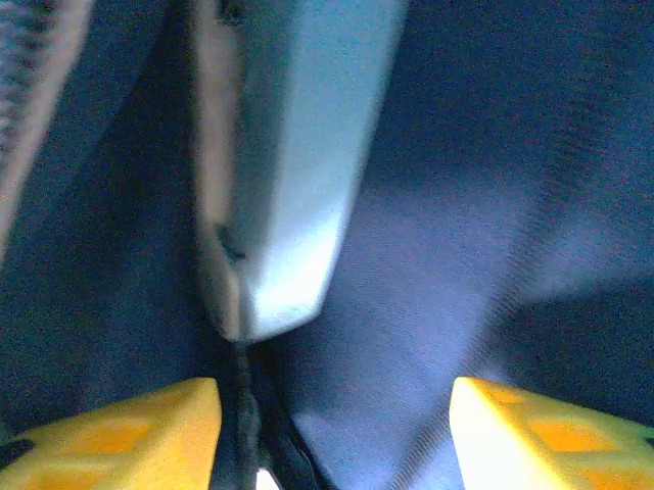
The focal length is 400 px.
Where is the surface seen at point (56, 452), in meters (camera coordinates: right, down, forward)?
(-0.042, 0.031, 0.061)

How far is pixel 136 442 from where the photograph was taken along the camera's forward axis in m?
0.06

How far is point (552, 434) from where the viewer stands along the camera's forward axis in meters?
0.07

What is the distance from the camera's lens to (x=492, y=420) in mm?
71

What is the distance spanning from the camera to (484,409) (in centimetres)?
7.5

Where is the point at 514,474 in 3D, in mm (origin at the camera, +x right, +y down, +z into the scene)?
(30, 36, 63)

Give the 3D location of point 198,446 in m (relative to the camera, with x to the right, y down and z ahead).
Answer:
(-0.026, 0.040, 0.080)

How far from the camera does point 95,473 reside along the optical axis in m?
0.06

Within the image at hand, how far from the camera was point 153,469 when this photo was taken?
61mm

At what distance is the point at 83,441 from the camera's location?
0.07 metres

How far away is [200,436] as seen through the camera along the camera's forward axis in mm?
81

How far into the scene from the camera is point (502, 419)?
69mm
